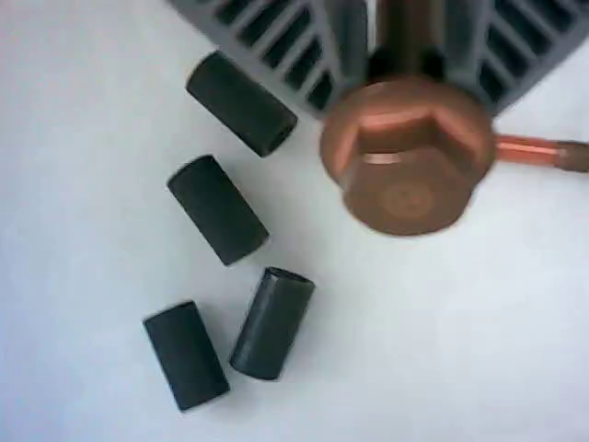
Could you estimate how far pixel x=164, y=70 is from the camera? Answer: ~10.8 inches
does pixel x=387, y=298 sit further than 20 inches away from the lens Answer: no
Tell me the distance from the viewpoint to pixel x=424, y=418. Answer: ~11.9 inches
How far is pixel x=164, y=70 from pixel x=224, y=137? Answer: ~2.2 inches
